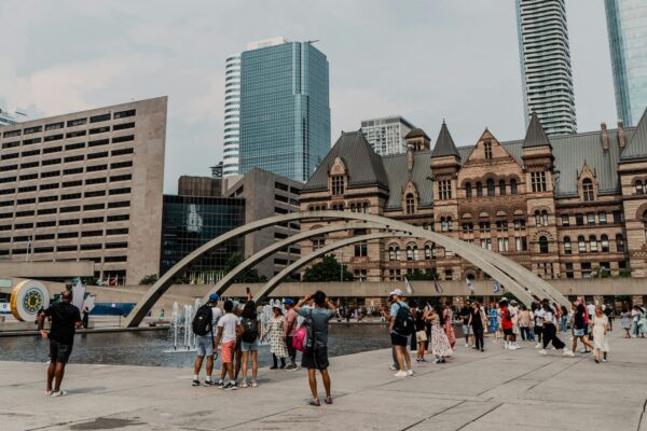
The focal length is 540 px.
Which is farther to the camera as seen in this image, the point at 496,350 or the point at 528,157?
the point at 528,157

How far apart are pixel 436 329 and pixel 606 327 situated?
5127 millimetres

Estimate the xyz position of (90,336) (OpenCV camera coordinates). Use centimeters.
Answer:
(-1336, 694, 3103)

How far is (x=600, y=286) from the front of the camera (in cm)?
5509

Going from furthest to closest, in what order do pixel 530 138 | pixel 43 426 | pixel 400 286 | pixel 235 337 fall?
pixel 530 138 → pixel 400 286 → pixel 235 337 → pixel 43 426

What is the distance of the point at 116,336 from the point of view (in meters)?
31.2

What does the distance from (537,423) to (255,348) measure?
628cm

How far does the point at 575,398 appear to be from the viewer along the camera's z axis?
31.6 feet

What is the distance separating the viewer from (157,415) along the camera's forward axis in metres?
8.10

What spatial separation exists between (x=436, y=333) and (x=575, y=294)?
154 ft

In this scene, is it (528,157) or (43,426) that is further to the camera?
(528,157)

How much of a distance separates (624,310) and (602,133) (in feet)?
186

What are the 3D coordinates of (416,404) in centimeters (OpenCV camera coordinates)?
(155, 314, 900)

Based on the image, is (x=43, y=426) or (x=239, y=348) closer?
(x=43, y=426)

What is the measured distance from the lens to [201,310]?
450 inches

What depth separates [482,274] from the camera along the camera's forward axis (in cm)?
7456

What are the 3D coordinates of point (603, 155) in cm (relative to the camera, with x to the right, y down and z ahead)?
(3953, -845, 7662)

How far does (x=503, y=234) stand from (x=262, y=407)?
71.9 metres

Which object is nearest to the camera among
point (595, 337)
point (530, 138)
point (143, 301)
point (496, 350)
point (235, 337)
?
point (235, 337)

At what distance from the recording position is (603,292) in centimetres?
5494

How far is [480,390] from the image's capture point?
10.5 m

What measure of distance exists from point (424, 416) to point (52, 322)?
696 centimetres

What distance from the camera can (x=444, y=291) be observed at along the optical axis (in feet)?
199
